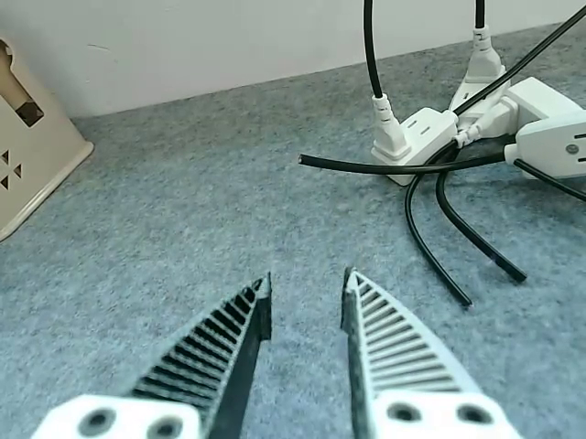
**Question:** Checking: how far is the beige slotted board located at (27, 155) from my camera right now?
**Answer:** 38.3cm

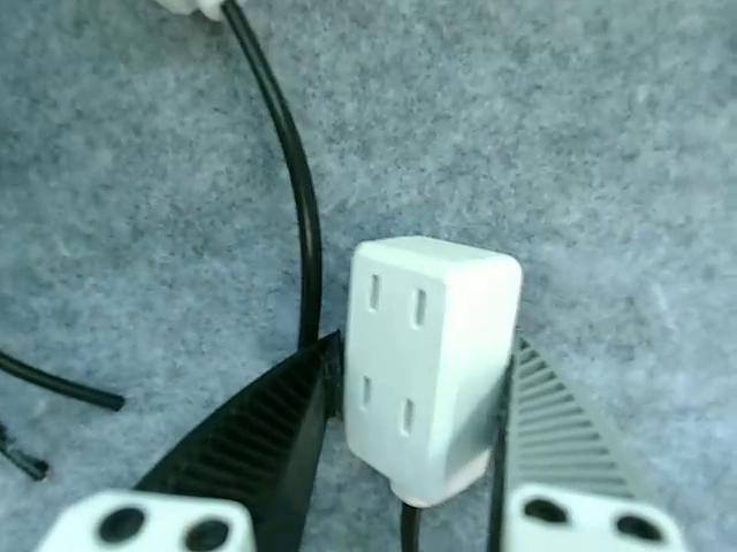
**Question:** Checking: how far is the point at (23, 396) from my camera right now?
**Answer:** 11.9cm

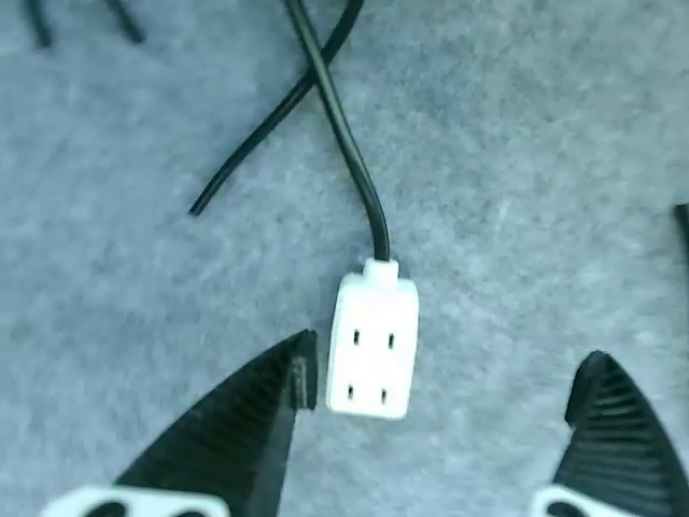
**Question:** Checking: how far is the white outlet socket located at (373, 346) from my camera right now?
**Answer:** 16.5cm

